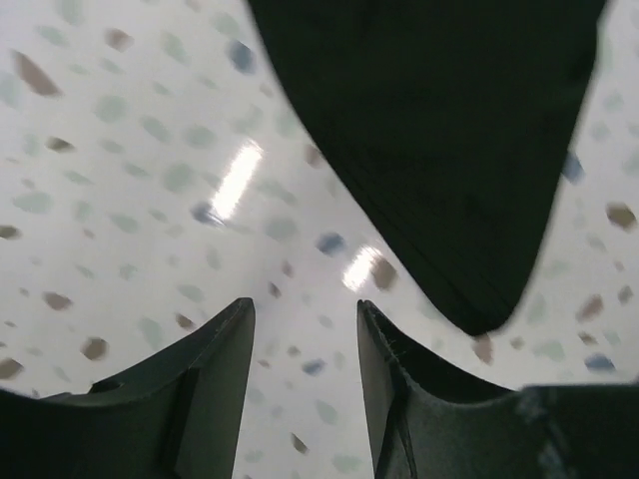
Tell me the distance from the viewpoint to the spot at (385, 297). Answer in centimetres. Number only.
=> 24.5
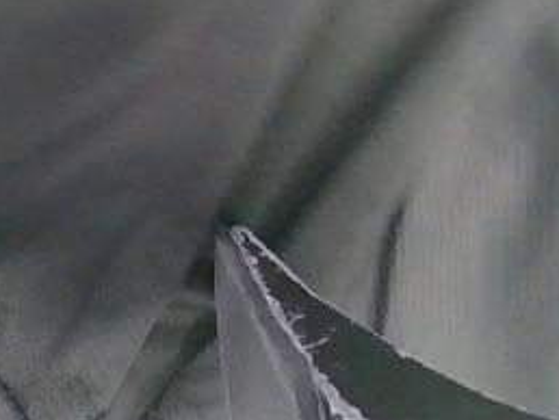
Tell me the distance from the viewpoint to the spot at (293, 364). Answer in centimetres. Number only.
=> 8.9
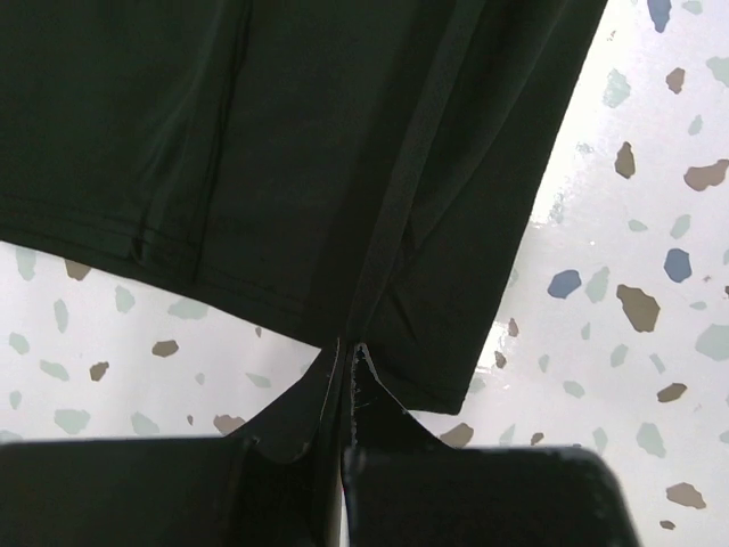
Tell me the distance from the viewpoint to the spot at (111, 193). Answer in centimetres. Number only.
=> 20.7
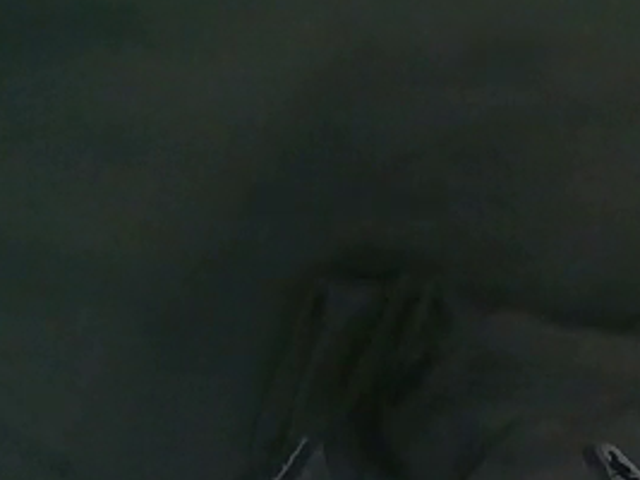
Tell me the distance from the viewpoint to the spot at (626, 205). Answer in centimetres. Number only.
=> 17.9
